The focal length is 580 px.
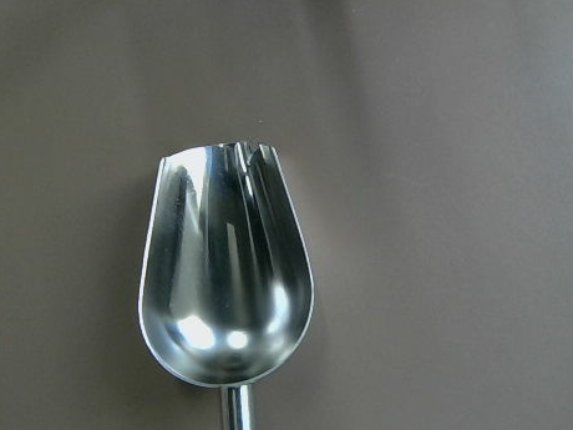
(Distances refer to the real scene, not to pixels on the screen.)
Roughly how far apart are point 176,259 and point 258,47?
0.472 feet

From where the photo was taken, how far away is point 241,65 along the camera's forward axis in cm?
37.3

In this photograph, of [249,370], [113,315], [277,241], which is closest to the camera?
[249,370]

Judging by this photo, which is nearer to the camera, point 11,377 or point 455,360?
point 455,360

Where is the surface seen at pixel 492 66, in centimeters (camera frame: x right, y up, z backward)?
(12.7, 9.2, -35.2)

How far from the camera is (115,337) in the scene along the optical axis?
365 millimetres

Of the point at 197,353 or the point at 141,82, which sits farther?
the point at 141,82

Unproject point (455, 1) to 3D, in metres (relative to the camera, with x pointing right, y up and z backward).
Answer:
(0.106, 0.133, -0.359)

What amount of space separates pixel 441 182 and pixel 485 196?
1.08 inches

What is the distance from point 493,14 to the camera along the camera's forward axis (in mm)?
355

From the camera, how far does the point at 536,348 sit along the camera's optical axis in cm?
33.0

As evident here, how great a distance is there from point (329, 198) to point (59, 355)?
196mm

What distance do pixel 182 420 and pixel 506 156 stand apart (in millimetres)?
255

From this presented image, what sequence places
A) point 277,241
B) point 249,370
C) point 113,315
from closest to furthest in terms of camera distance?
point 249,370 → point 277,241 → point 113,315

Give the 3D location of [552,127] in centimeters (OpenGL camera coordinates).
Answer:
(16.2, 5.3, -34.3)

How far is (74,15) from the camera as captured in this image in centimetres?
39.1

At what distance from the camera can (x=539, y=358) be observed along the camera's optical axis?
0.329m

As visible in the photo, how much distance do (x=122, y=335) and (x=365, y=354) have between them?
0.496 feet

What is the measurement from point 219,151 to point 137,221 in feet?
0.228

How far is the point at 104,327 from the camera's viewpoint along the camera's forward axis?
14.42 inches

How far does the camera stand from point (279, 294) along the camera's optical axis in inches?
13.08

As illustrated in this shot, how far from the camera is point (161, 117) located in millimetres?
376

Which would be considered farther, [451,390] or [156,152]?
[156,152]
